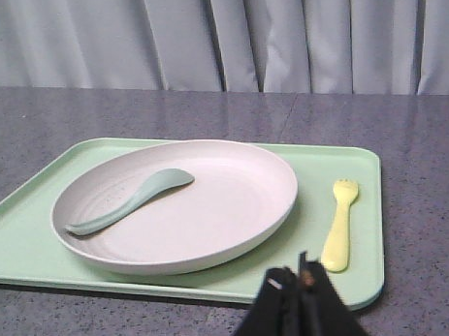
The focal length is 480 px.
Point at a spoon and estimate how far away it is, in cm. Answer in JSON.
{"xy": [166, 178], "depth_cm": 50.0}
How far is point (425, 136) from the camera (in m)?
0.626
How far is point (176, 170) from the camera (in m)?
0.514
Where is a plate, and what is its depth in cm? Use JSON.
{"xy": [210, 221], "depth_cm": 45.5}
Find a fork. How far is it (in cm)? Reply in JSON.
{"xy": [336, 253], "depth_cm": 39.8}
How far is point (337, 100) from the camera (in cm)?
75.8
